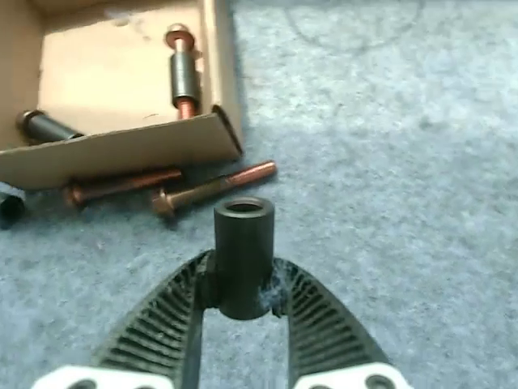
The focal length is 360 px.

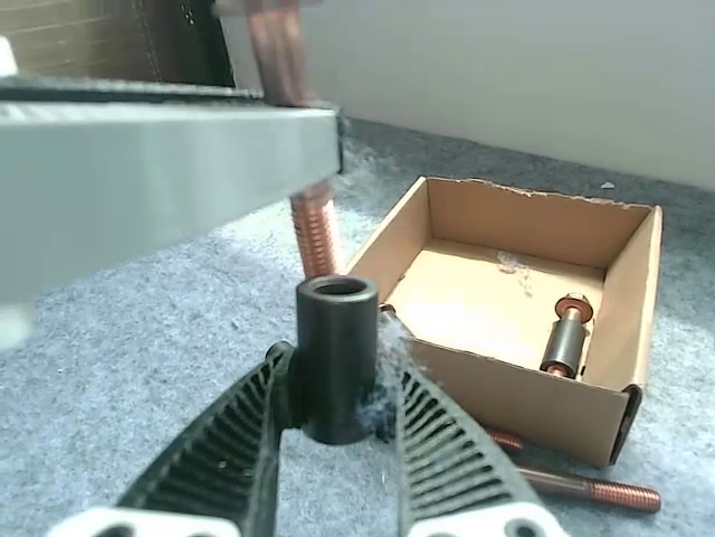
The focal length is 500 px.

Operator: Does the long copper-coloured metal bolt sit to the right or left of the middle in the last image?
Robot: Right.
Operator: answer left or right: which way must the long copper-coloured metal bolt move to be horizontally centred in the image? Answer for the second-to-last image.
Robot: Right.
